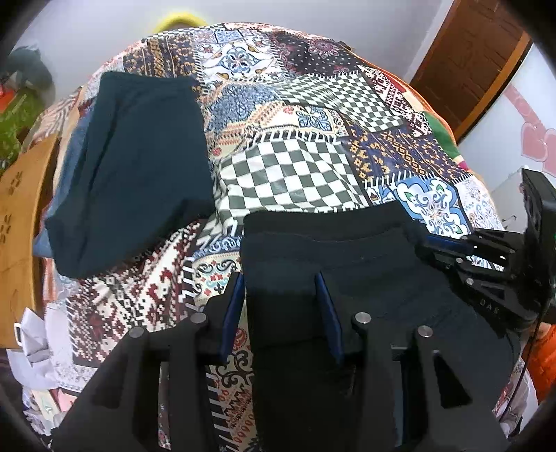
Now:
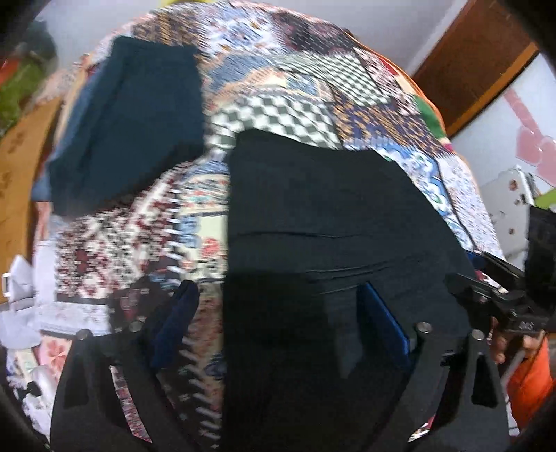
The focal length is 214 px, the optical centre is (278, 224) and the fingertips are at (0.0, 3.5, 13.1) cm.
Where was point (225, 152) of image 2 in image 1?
[236, 222]
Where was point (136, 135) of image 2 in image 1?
[136, 188]
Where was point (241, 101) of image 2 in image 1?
[249, 147]
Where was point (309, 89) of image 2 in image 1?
[321, 124]
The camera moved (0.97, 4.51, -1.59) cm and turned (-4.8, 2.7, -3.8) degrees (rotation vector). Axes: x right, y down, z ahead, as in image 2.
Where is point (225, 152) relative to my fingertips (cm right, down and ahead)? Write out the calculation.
Match in image 1: (236, 222)
Lens distortion: too large to triangulate
Depth: about 18.2 cm
Right of the camera: about -4.8 cm
Down from the camera: about -6.4 cm
Offset = (right, down, depth) - fingertips = (-4.8, -6.4, 18.2) - (0.0, 3.5, 13.1) = (-4.8, -9.9, 5.1) cm
If I closed now, would that point be between the fingertips? no
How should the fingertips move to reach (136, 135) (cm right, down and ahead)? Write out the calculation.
Match in image 1: (136, 188)
Lens distortion: too large to triangulate
Depth: about 21.4 cm
Right of the camera: about -18.4 cm
Down from the camera: about -11.5 cm
Offset = (right, down, depth) - fingertips = (-18.4, -11.5, 21.4) - (0.0, 3.5, 13.1) = (-18.4, -15.0, 8.3) cm
If I closed now, would that point be between the fingertips? no
